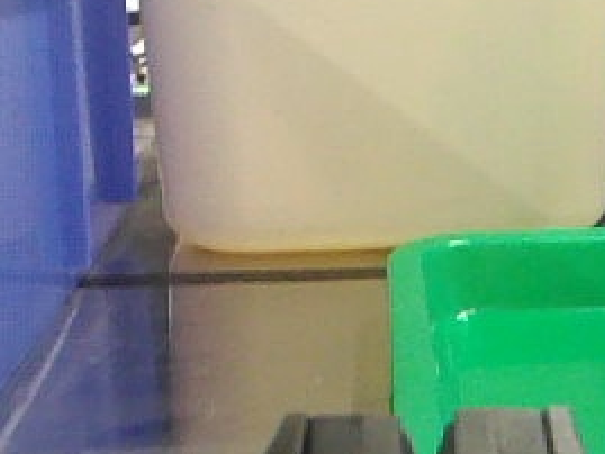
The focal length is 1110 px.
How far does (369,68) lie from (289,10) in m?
0.044

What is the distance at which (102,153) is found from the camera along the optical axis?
54.1 centimetres

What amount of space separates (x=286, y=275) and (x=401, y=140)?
8.0 cm

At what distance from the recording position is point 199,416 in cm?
38.0

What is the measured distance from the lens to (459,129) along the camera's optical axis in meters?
0.503

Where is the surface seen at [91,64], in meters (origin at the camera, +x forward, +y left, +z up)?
(0.512, 0.094, 0.073)

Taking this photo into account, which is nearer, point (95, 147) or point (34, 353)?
point (34, 353)

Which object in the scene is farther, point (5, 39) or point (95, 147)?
point (95, 147)

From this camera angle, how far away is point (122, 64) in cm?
53.6

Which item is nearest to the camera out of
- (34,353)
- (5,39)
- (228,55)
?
(5,39)

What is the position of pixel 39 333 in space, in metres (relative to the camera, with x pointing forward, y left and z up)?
(0.445, 0.100, -0.041)

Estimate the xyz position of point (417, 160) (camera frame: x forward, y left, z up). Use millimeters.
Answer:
(509, -53, 31)

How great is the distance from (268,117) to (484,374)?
16.9 centimetres

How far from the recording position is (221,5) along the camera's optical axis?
0.487 meters

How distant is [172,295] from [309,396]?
0.383 feet

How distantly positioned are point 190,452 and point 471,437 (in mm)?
266

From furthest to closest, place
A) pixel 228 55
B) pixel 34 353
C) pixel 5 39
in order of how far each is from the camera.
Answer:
pixel 228 55, pixel 34 353, pixel 5 39

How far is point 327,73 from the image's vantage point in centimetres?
49.5

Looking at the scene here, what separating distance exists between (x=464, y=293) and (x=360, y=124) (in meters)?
0.102

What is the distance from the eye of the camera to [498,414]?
0.109 metres

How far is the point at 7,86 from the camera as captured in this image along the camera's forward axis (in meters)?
0.398

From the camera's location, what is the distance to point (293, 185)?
0.515m

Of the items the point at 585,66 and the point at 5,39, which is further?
the point at 585,66
